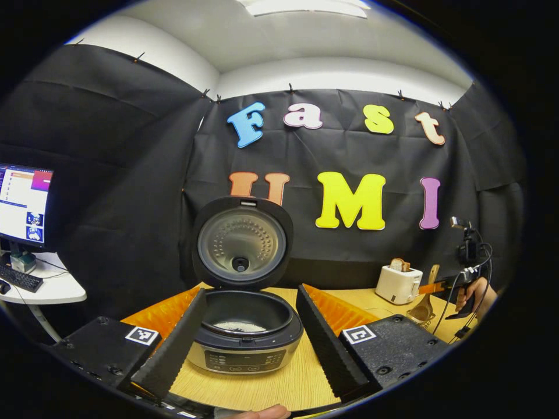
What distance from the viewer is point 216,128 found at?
1.077 m

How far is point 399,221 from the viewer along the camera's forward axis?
77.5cm

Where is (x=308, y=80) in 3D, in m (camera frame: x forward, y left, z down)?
(1.102, -0.269, -1.126)

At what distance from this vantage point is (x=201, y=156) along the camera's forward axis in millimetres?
1007

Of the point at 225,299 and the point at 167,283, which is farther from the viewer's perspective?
the point at 167,283

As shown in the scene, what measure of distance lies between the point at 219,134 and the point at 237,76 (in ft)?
3.134

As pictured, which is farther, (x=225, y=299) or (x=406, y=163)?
(x=406, y=163)

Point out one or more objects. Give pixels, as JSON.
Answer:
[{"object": "open cooker", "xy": [246, 331]}]

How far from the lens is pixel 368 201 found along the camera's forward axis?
0.822m

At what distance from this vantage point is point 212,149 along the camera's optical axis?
1.030 m

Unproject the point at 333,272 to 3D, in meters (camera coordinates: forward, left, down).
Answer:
(0.825, -0.271, 0.340)

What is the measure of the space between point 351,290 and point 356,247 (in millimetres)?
254

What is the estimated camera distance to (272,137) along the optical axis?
0.971 m

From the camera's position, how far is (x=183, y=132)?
3.133 feet

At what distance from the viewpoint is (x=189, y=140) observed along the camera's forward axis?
1.010 meters

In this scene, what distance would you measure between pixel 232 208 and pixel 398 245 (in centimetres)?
81.8

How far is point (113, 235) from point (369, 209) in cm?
123.6

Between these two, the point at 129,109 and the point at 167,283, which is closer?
the point at 129,109
